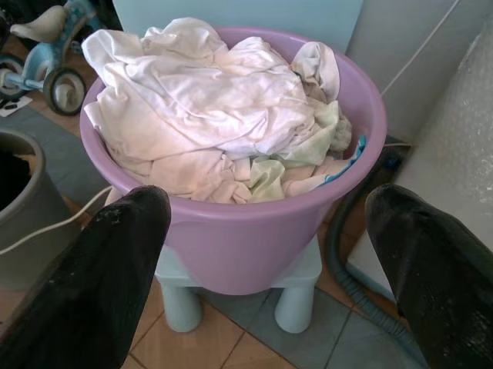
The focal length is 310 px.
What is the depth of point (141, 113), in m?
0.34
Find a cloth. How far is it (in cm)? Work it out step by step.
Pixel: (189, 107)
Edge pixels: (88, 115), (337, 105)
Size in the image = sqrt((337 - 88)**2 + (115 - 105)**2) = 249 px
Real size ~ 26.8 cm
Distance from the camera = focal length * real size / size in the image = 310 * 26.8 / 249 = 33.4 cm
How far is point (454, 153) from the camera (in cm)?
40.2
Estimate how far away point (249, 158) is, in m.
0.34
